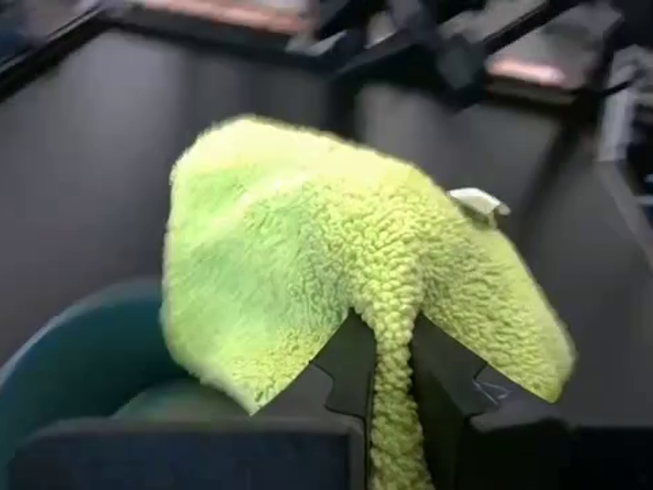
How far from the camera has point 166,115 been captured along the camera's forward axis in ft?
1.636

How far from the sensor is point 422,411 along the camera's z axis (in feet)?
0.273

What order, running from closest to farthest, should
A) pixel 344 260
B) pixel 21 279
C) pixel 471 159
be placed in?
pixel 344 260 → pixel 21 279 → pixel 471 159

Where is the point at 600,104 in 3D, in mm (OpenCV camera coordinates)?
(396, -203, 617)

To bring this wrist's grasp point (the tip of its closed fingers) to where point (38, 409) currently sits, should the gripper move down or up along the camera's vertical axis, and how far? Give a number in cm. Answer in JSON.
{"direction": "down", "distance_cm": 3.6}

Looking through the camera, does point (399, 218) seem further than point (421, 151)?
No

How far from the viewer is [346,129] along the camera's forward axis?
1.748 feet

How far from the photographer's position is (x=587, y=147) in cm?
58.9

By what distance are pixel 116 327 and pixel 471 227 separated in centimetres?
13.8

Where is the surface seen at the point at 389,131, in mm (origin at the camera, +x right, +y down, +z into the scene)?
(79, -140, 545)

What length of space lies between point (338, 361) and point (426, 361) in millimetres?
16

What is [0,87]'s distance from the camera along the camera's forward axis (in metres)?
0.493

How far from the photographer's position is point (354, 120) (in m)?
0.551

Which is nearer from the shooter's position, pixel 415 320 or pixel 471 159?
pixel 415 320

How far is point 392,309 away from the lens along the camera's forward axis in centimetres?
8.7

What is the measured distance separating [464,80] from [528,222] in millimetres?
186

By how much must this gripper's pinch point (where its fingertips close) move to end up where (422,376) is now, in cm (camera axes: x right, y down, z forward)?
(0.3, 0.4, -2.8)

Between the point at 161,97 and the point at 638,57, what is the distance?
626 mm

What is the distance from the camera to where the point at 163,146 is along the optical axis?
0.454m

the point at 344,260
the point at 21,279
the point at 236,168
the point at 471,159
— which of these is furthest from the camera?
the point at 471,159

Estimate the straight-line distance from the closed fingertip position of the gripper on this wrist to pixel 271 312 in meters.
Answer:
0.029

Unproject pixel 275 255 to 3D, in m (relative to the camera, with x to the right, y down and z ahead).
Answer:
(-0.012, 0.003, 0.109)

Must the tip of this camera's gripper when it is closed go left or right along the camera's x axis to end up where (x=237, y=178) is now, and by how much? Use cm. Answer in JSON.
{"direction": "left", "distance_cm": 4.1}

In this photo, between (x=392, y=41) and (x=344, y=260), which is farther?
(x=392, y=41)

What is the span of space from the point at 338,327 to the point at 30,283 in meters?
0.304

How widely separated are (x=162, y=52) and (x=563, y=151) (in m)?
0.557

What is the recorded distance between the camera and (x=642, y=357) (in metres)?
0.341
